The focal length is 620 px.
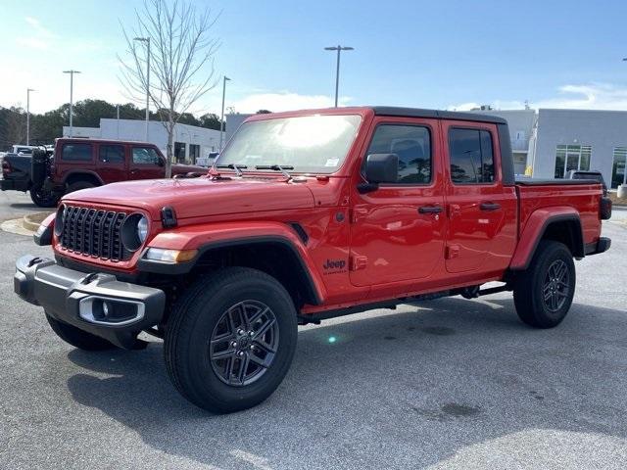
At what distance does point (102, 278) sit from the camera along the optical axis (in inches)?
143

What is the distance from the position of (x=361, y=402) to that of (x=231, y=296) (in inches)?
45.0

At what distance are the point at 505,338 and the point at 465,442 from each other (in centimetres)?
246

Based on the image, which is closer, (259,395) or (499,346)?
(259,395)

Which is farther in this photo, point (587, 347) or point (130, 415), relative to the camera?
point (587, 347)

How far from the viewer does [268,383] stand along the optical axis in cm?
392

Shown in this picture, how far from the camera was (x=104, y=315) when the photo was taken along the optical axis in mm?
3516

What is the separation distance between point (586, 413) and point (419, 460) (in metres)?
1.38

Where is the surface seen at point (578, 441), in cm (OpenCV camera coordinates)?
(153, 119, 356)

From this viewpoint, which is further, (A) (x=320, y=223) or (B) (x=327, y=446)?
(A) (x=320, y=223)

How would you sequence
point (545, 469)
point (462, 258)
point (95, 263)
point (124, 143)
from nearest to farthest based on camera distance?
point (545, 469), point (95, 263), point (462, 258), point (124, 143)

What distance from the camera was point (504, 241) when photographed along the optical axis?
5.54 metres

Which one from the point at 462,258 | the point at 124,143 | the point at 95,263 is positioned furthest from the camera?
the point at 124,143

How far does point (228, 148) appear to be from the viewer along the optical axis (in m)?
5.42

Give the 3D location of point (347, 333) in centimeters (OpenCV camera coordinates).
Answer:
(32, 93, 582)

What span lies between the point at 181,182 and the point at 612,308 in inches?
208

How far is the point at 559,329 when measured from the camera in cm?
615

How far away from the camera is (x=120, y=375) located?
443 cm

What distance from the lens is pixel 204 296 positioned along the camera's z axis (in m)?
3.59

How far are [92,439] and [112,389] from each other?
0.78 m

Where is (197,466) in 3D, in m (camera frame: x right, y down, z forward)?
(-0.59, 1.18, 3.15)

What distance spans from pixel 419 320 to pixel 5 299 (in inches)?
170

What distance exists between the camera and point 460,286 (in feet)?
17.7
